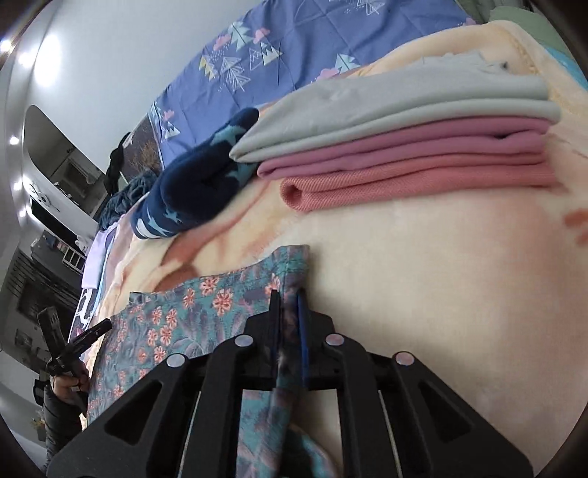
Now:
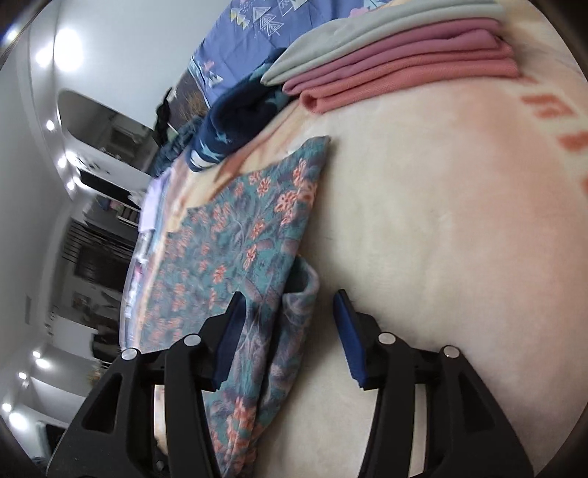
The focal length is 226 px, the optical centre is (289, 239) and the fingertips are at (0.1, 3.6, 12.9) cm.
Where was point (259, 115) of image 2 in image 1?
[218, 193]
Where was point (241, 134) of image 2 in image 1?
[195, 215]
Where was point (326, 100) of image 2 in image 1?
[316, 196]
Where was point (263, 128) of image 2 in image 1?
[222, 210]
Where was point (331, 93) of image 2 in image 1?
[325, 189]
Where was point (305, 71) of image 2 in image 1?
[295, 152]
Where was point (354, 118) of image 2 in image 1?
[354, 227]
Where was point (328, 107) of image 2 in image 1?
[317, 206]
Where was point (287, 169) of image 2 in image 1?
[256, 284]
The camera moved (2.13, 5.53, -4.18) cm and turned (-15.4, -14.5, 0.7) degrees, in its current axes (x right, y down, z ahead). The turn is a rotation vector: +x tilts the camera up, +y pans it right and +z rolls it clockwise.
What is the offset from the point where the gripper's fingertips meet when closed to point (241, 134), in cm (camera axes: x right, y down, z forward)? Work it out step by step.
Same point in image 1: (195, 215)
Lens distortion: too large to triangulate
Estimated depth ≈ 29.1 cm
Right of the camera ≈ -6.7 cm
Down from the camera ≈ -14.9 cm
From the fingertips = (right, down, depth) - fingertips = (-6.7, -14.9, 29.1) - (0.1, 3.6, 12.9) = (-6.8, -18.5, 16.2) cm
If I closed now, would that point be between the fingertips? no
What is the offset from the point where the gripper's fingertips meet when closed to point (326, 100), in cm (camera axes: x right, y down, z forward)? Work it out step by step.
Same point in image 1: (316, 196)
Lens distortion: too large to triangulate
Estimated depth ≈ 17.3 cm
Right of the camera ≈ 3.4 cm
Down from the camera ≈ -12.5 cm
From the fingertips = (right, down, depth) - fingertips = (3.4, -12.5, 17.3) - (0.1, 3.6, 12.9) = (3.3, -16.1, 4.4) cm
If I closed now, would that point be between the fingertips? no
